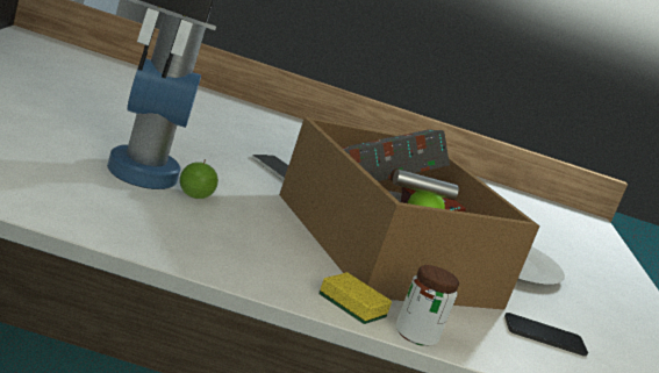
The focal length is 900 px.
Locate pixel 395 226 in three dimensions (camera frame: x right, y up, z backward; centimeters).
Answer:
(10.6, -6.3, -145.2)

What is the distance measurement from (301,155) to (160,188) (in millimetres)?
284

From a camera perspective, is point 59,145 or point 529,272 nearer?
point 59,145

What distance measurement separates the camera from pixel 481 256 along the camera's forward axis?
1.554 meters

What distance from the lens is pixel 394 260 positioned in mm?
1481

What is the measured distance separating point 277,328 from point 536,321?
114.7 cm

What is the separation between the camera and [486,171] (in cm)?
243.9

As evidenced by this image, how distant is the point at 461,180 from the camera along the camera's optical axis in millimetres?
1771

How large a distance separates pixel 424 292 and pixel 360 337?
11.8cm

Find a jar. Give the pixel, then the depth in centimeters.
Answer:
[427,306], 136.4 centimeters

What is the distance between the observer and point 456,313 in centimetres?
154.8

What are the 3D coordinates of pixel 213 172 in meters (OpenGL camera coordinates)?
(-0.211, 0.025, -1.640)

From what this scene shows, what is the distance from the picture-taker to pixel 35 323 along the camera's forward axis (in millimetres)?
2653

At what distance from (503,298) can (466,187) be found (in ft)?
0.802

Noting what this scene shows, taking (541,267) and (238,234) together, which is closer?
(238,234)

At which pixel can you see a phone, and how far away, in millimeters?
[545,334], 1566 millimeters

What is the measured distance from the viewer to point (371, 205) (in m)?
1.503

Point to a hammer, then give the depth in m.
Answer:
[423,184], 1.519 m

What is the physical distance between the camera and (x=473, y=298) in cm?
158.8

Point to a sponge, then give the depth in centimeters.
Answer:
(355, 298), 140.4 centimeters
